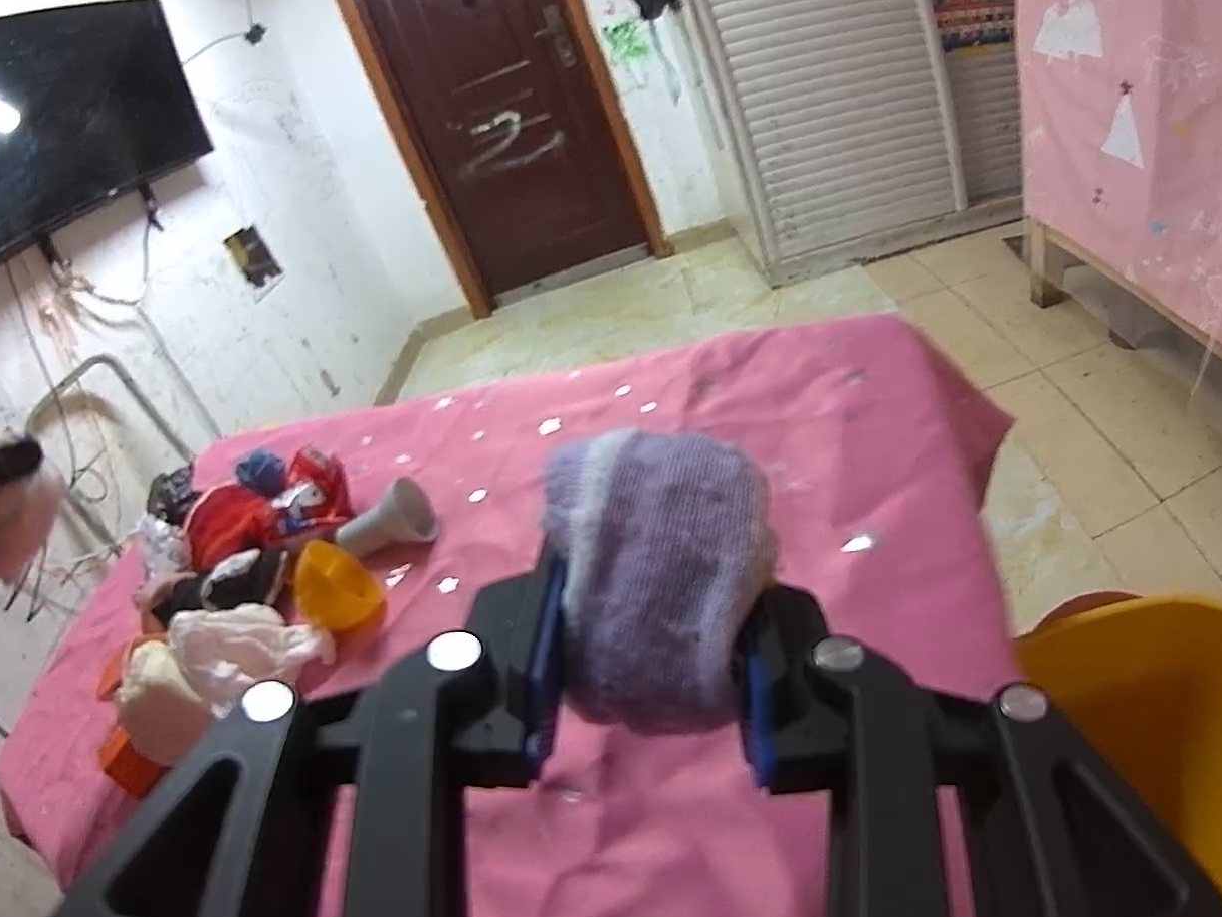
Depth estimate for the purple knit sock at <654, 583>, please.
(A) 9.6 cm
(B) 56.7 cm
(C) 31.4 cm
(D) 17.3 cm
A
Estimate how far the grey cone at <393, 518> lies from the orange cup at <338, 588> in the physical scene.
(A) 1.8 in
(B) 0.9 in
A
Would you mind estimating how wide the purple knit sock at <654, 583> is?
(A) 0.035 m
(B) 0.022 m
A
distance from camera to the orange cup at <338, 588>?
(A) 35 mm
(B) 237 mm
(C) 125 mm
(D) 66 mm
B
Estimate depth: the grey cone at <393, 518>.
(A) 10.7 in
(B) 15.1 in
A
